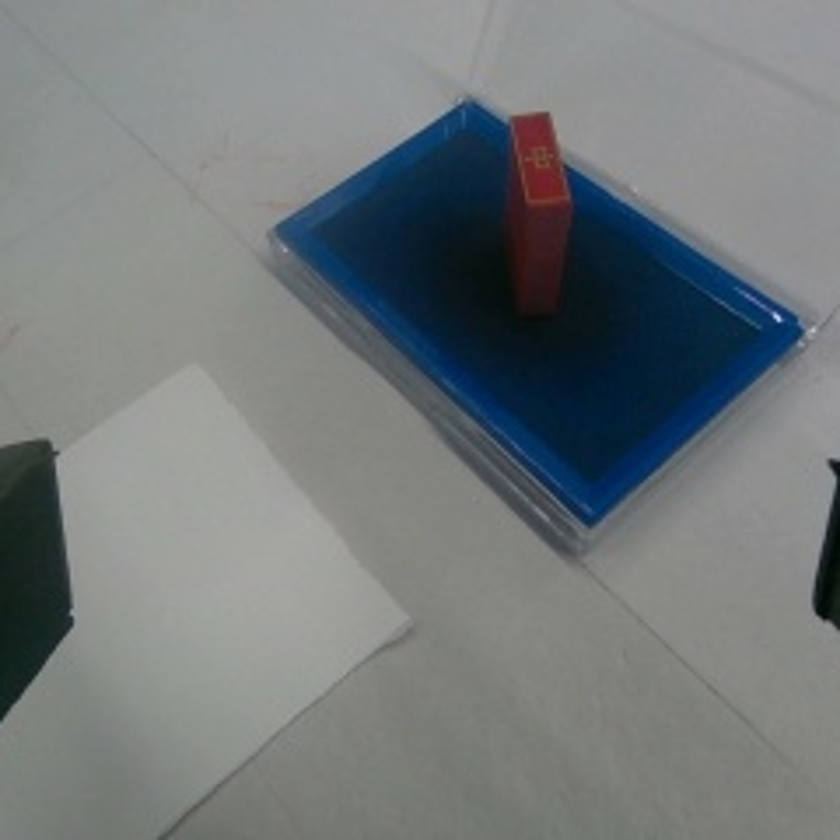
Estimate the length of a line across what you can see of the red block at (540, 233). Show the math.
True size ≈ 5.1 cm
Edges: (540, 113), (540, 313)
Size in the image = 313 − 113 = 200 px
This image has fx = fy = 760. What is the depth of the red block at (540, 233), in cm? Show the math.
Depth = focal length × true size / size in the image = 760 × 5.1 / 200 = 19.4 cm
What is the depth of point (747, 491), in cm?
19.6
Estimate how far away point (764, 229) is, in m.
0.236
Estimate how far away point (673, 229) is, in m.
0.241
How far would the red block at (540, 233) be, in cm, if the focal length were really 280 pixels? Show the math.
Depth = focal length × true size / size in the image = 280 × 5.1 / 200 = 7.1 cm
